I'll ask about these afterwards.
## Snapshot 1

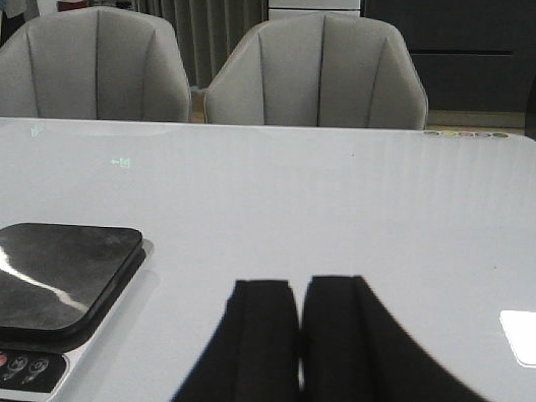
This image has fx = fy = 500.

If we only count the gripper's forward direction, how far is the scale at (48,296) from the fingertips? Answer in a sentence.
To be level with the scale at (48,296), the gripper must still advance 21.9 cm.

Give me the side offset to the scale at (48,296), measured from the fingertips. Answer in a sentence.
To be in line with the scale at (48,296), the fingertips should slide 18.2 cm to the left.

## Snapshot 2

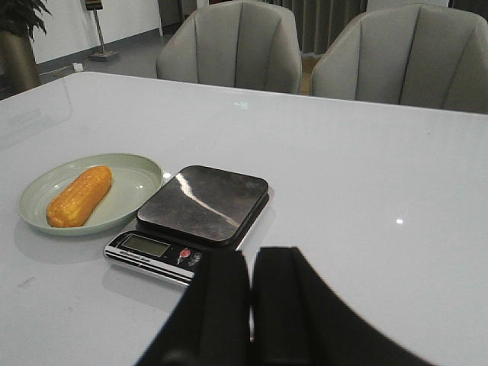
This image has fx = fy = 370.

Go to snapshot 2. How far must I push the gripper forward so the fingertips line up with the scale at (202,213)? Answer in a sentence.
Depth-wise, along the approach, the scale at (202,213) lies in front of the fingers by 31.7 cm.

